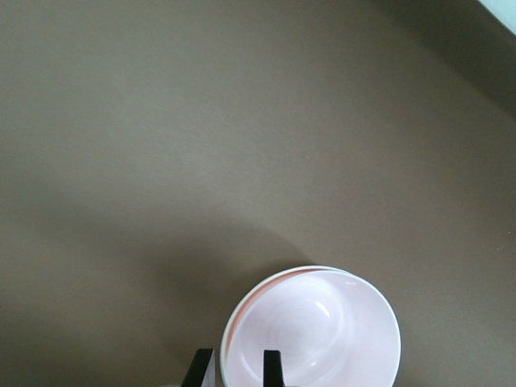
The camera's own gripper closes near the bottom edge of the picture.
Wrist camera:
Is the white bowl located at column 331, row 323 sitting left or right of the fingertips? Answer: Right.
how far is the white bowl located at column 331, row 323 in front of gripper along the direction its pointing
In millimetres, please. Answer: ~92 millimetres.
